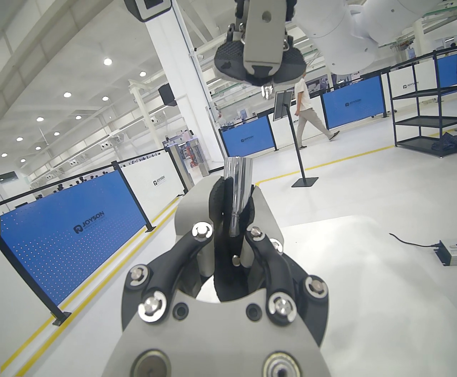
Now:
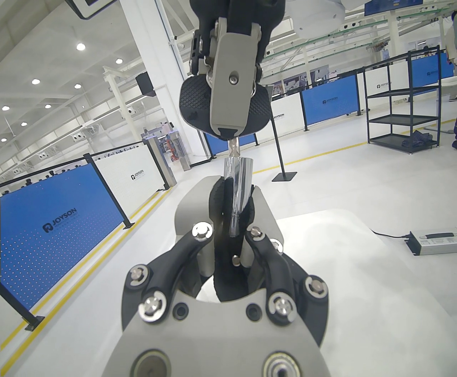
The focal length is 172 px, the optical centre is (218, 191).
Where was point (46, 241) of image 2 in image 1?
[76, 242]
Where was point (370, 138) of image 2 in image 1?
[397, 141]
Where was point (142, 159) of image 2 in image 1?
[164, 165]
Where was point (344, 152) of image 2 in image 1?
[369, 156]
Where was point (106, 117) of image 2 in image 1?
[131, 126]
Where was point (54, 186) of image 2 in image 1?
[83, 191]
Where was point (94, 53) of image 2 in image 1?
[120, 67]
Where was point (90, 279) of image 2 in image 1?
[114, 278]
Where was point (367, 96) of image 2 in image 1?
[392, 97]
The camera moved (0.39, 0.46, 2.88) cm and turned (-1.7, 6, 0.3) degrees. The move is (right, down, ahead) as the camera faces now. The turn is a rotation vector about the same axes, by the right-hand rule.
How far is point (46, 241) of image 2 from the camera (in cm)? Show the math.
In image 1: (76, 242)
Lens distortion: too large to triangulate
Depth by eye ≈ 157.6 cm
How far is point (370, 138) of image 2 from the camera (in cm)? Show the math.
In image 1: (397, 141)
Lens distortion: too large to triangulate
Depth by eye ≈ 256.7 cm
